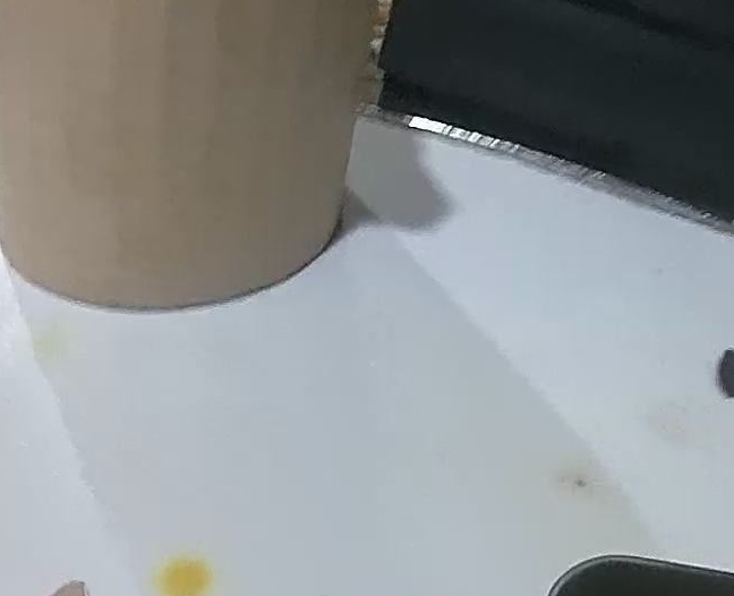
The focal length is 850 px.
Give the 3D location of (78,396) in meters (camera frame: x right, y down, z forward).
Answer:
(-0.095, 0.027, 0.269)

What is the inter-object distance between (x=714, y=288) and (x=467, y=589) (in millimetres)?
210

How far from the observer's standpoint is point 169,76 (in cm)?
25.3

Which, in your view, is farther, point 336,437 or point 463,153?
point 463,153

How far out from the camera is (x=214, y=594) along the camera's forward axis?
22.0cm

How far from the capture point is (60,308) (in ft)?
0.978

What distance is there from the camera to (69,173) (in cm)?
27.8

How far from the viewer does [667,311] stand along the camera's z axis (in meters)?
0.349

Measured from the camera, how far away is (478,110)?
0.799 meters

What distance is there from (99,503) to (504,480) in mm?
127

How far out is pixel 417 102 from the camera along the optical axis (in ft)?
2.692

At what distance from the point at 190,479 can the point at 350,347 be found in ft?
0.260

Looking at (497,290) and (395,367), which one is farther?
(497,290)

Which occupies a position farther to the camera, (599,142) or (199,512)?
(599,142)

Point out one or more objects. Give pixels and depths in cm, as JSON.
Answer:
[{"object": "pale table", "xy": [220, 444], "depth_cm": 26.0}, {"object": "beige kettle", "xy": [169, 82], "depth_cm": 25.5}]

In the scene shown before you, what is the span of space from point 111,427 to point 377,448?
3.39 inches

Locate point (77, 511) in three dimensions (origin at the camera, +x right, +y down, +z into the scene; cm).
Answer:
(-8.7, 5.7, 23.5)

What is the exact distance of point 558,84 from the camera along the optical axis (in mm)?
755
